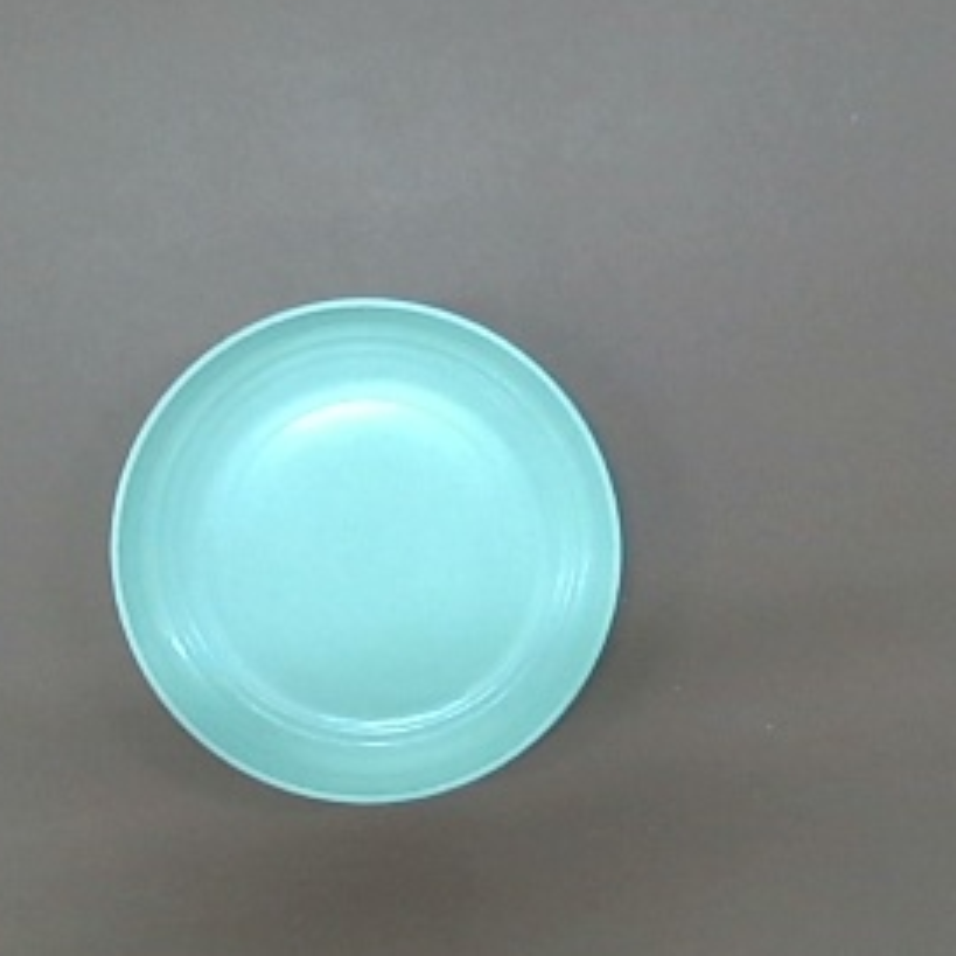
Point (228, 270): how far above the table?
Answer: 0.0 centimetres
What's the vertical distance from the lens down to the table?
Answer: 55.0 centimetres
